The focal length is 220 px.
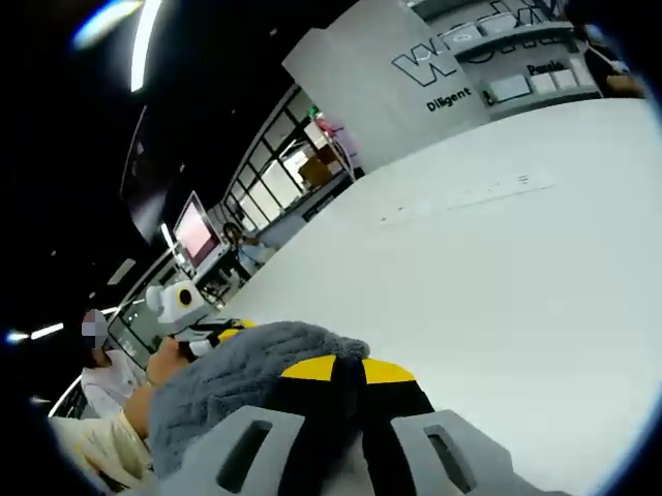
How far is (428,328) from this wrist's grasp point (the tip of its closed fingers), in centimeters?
5.1

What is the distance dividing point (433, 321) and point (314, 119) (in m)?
2.746

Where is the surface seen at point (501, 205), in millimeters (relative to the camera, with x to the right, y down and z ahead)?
(174, -59, 192)

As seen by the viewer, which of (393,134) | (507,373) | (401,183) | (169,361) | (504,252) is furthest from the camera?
(393,134)

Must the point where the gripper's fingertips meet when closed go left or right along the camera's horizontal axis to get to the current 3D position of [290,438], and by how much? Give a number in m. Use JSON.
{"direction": "left", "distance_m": 0.028}

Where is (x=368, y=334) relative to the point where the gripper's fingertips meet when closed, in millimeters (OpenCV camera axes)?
(9, 8, 46)

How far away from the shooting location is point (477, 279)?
14.5 centimetres

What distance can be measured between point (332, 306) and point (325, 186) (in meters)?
2.253

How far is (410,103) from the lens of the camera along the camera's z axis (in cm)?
184.1

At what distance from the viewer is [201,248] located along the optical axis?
28.94 inches

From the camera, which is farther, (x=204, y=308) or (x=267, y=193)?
(x=267, y=193)

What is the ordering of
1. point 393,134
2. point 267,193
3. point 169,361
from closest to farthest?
point 169,361 → point 393,134 → point 267,193

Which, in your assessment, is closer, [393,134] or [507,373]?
[507,373]

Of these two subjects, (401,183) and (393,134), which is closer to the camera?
(401,183)

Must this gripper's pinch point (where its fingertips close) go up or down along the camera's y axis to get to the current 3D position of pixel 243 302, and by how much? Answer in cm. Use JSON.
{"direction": "down", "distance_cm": 5.5}

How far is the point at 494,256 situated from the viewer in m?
0.149

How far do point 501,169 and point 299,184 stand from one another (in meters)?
4.359

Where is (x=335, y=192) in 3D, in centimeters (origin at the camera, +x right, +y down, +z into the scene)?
(-9.4, -75.7, 245.4)

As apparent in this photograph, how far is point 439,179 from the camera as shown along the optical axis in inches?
14.87

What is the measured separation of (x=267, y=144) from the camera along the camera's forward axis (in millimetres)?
3818

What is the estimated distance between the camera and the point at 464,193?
266mm

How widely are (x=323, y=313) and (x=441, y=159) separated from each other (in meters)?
0.491

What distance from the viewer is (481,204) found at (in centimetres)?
22.0

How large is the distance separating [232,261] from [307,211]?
1.480m

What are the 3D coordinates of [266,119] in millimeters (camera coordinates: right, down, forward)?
(-1452, -2606, 3319)

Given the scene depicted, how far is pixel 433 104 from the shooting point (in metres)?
1.741

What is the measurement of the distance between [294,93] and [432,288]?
12.681 feet
